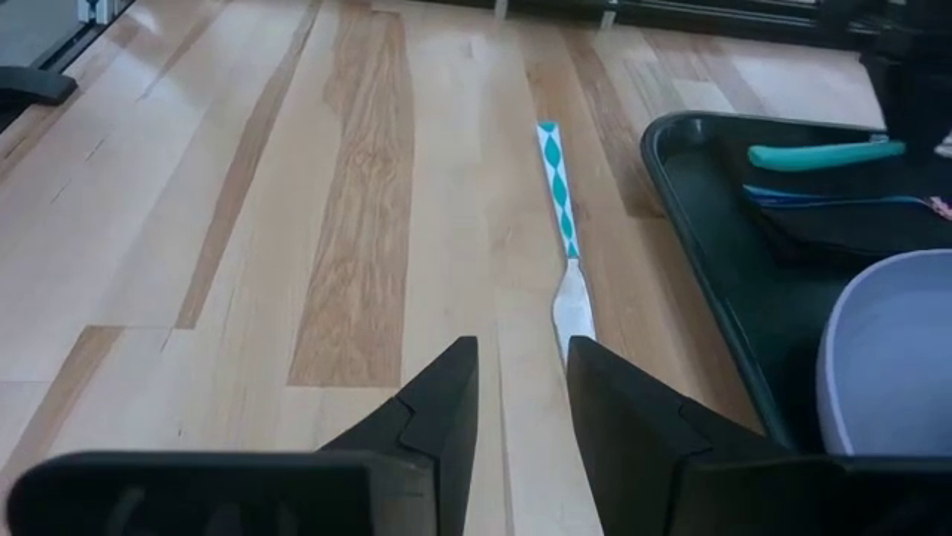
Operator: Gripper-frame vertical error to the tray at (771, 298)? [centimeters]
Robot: Move 4.9cm down.
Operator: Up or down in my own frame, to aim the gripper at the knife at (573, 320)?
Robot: Shift down.
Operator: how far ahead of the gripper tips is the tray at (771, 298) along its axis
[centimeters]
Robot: Around 14.3cm forward.
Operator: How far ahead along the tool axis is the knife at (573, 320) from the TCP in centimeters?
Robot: Roughly 11.5cm.
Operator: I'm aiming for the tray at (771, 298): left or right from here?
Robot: Right!
